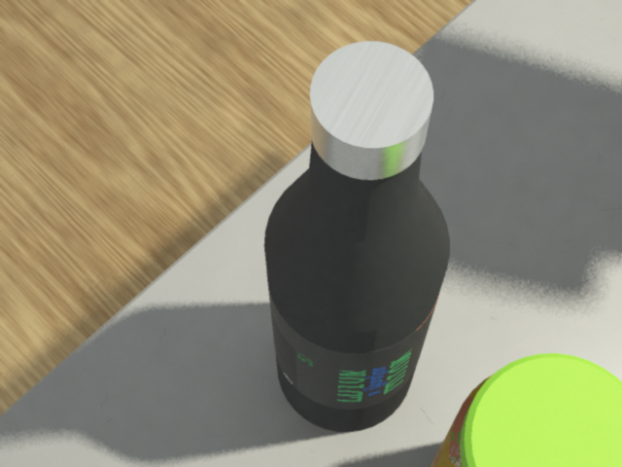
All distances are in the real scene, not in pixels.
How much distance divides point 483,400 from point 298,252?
76 millimetres

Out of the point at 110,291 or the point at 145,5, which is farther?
the point at 145,5

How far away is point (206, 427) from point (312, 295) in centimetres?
15.5

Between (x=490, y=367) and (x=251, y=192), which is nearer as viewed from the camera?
(x=490, y=367)

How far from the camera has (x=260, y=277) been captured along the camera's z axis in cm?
48.9

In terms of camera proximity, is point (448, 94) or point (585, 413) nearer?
point (585, 413)

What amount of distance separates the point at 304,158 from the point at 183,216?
26.48 inches

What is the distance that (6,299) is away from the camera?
3.721 ft

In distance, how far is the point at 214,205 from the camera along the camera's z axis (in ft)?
3.862

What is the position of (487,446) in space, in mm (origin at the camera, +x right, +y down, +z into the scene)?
(54, 65, 331)

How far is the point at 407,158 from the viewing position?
26.7cm

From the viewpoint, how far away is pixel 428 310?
0.350 m

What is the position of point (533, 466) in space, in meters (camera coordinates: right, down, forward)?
(0.068, 0.071, 0.329)

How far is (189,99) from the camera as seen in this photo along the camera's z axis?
4.036ft

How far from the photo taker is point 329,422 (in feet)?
1.473

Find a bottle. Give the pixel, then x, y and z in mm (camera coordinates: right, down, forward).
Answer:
[357, 243], at (13, 3, 305)

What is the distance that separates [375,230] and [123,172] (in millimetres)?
925

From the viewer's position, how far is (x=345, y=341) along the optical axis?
0.345 metres
